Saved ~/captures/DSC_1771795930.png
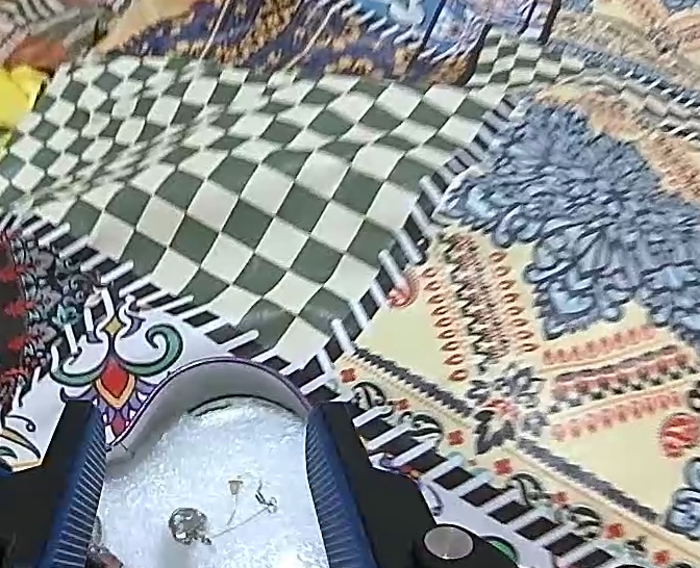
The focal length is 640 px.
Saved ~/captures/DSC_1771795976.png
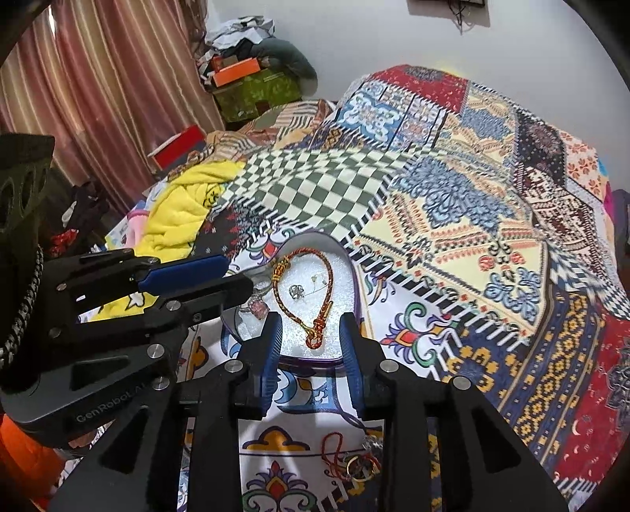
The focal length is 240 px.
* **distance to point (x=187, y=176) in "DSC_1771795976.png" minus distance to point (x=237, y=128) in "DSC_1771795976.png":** -1106 mm
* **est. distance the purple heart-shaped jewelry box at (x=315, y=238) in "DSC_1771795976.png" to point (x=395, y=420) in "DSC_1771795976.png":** 146 mm
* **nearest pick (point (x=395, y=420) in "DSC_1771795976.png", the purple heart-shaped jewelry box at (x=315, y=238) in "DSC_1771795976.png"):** point (x=395, y=420) in "DSC_1771795976.png"
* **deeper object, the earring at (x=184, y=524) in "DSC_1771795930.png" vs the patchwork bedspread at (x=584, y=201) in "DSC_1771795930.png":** the patchwork bedspread
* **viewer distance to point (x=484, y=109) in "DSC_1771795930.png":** 265 mm
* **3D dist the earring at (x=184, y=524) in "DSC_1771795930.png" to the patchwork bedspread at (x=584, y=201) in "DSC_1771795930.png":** 177 mm
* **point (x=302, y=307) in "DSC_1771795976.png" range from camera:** 166 mm
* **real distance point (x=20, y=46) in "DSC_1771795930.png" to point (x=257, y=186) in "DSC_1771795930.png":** 590 mm
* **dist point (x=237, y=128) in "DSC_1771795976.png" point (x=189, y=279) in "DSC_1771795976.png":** 1774 mm
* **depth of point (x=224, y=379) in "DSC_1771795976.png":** 71 mm
